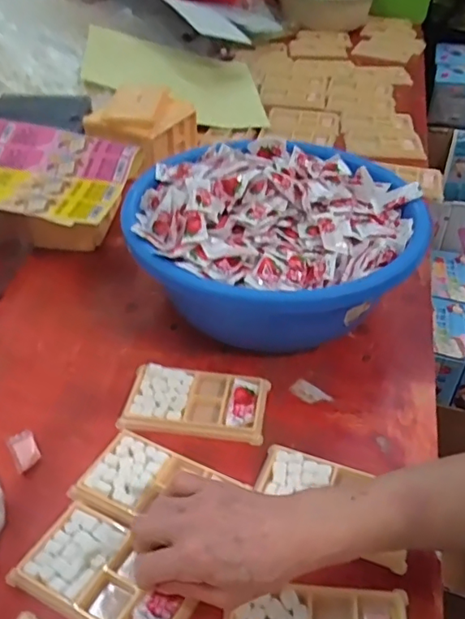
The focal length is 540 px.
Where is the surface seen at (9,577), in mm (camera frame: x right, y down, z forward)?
(-170, 204, 403)

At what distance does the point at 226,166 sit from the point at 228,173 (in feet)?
0.038

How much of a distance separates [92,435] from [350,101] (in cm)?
90.4

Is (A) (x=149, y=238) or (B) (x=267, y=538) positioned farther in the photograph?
(A) (x=149, y=238)

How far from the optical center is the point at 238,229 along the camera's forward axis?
58.8 cm

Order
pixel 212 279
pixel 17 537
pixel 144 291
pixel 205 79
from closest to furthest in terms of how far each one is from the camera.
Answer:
pixel 17 537
pixel 212 279
pixel 144 291
pixel 205 79

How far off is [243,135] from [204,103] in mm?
179

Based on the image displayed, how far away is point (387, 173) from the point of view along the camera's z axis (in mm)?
656

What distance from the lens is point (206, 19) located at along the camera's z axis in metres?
1.239

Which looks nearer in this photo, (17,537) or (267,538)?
(267,538)

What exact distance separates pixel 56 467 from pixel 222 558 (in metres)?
0.213

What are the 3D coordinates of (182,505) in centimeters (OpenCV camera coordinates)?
(-3.6, 13.8, 37.2)

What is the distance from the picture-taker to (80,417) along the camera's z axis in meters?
0.526

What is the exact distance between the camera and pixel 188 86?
115.6 centimetres

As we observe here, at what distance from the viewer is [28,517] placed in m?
0.449

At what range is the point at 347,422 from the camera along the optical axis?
523 millimetres

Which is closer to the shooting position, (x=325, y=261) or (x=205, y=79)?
(x=325, y=261)

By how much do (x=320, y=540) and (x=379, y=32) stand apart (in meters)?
1.434

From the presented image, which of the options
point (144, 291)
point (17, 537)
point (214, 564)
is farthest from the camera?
point (144, 291)

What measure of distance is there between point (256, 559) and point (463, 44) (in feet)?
6.327

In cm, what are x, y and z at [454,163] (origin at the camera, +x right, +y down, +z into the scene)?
(51.8, -33.6, 128.8)

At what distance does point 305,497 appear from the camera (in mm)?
372

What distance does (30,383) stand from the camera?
562 millimetres
